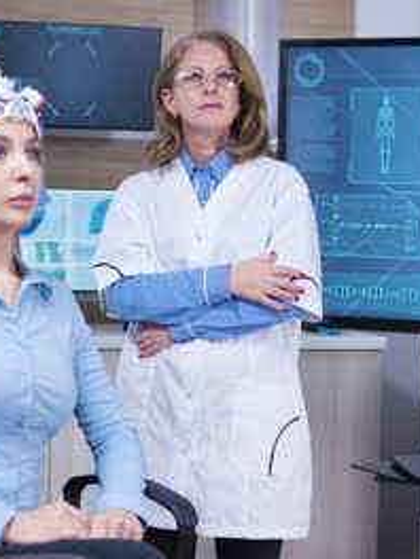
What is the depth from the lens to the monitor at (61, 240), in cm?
351.8
